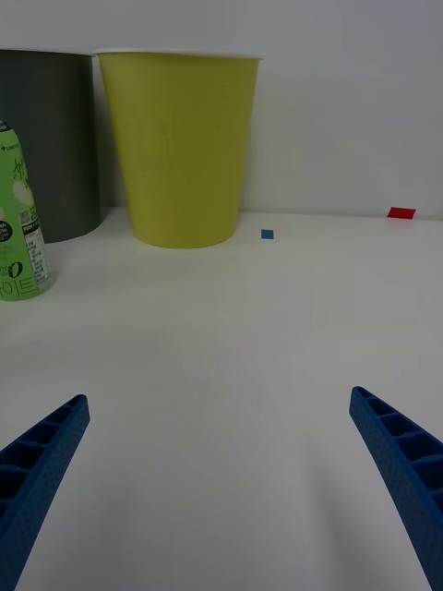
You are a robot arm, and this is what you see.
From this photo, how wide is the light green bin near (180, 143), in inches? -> 6.8
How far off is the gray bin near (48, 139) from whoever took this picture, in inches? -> 17.4
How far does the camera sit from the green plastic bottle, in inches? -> 13.5
